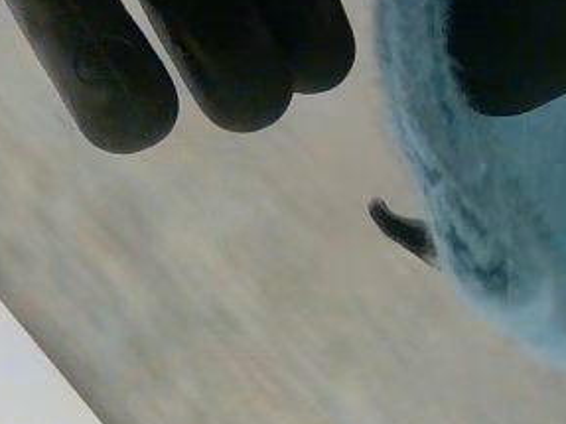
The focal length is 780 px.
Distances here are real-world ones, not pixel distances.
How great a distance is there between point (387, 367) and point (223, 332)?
12.2 cm

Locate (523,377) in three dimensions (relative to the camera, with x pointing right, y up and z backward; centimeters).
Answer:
(17.2, -11.8, -55.6)

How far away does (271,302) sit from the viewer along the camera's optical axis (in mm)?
579

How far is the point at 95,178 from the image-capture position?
59.3 cm

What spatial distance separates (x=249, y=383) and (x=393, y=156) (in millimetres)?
197

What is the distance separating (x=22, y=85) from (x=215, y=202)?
17.4 cm

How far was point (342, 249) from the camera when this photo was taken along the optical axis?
1.868ft

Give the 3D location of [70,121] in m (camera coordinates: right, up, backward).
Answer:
(-0.160, 0.070, -0.593)

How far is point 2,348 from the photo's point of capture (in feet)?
1.898

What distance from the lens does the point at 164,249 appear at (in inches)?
23.16

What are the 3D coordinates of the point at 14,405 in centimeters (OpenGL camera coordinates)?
(-18.9, -13.5, -57.3)

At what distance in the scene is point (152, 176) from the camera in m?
0.587

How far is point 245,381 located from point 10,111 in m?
0.270

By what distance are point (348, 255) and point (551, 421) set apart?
18.6 centimetres

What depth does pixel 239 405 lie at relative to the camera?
23.09 inches

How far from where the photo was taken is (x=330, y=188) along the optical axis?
56.8 centimetres

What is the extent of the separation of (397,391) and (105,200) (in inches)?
10.14

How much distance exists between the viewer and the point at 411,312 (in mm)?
565
